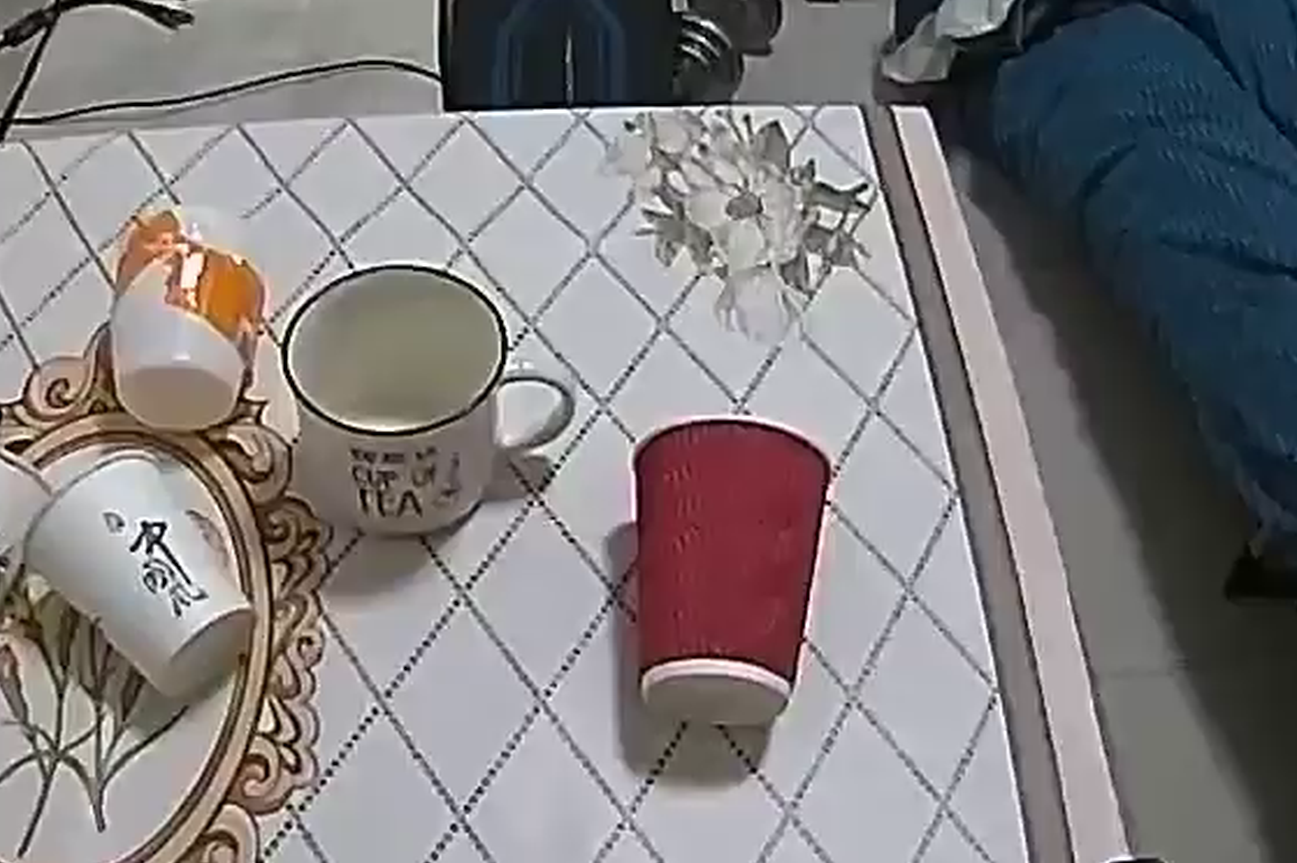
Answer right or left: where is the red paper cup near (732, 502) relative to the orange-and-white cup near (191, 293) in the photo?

Right

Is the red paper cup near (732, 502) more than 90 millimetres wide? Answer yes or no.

No

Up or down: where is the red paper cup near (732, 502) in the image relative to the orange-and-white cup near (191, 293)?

Down

